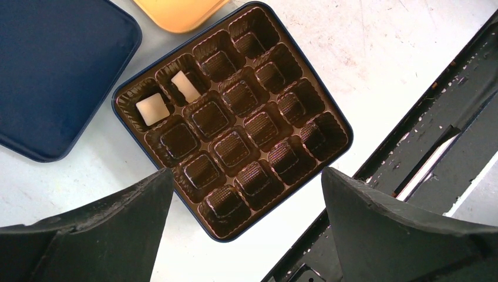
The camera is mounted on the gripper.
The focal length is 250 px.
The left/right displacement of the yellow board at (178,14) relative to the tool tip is 0.080m to the left.
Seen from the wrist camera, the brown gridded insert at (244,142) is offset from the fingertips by 0.004m to the left.
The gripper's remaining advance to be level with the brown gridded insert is 0.101m.
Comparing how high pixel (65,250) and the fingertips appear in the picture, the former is lower.
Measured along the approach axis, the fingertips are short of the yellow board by 0.217m.
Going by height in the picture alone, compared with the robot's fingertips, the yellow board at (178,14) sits higher.
